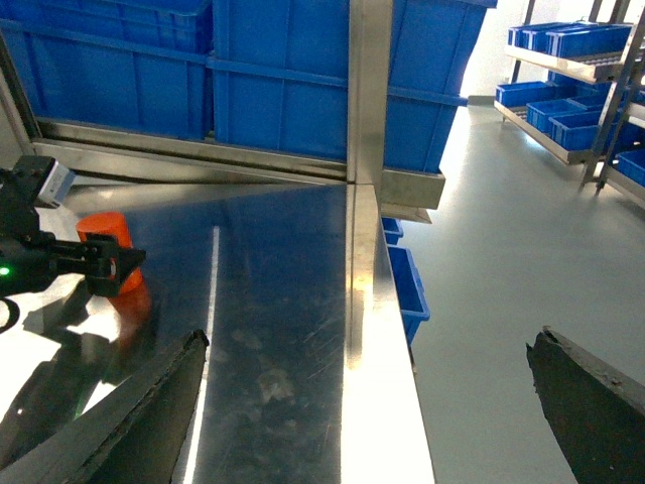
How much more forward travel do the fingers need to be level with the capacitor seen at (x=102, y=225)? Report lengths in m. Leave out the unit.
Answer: 0.301
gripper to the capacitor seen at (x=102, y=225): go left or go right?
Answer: left
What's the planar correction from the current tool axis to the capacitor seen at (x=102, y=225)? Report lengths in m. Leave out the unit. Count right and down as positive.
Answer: (-0.251, 0.119)
